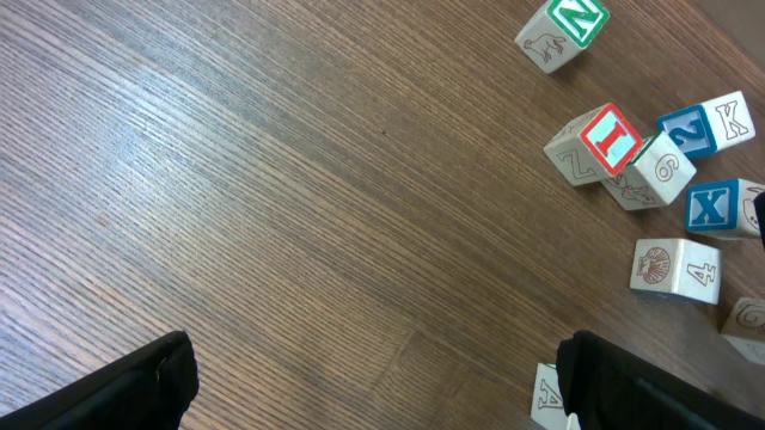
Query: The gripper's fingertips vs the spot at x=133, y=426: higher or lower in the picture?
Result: higher
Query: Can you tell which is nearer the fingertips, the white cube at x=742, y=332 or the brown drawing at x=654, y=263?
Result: the brown drawing
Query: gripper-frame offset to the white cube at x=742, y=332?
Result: right: 8.6 inches, then down: 3.7 inches, then forward: 4.2 inches
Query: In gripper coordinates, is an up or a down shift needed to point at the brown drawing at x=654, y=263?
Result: down
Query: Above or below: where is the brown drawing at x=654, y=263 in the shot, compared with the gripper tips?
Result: above
